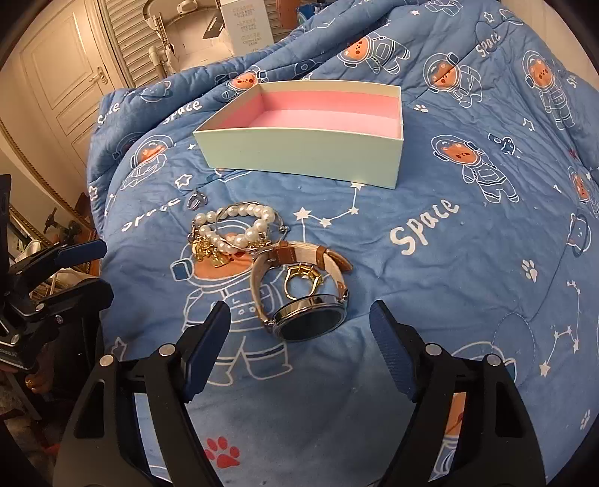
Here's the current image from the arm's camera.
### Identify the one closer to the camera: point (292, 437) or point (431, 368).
point (431, 368)

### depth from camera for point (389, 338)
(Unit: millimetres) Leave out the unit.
88

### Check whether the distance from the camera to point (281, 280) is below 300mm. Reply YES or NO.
YES

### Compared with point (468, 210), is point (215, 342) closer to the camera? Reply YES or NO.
YES

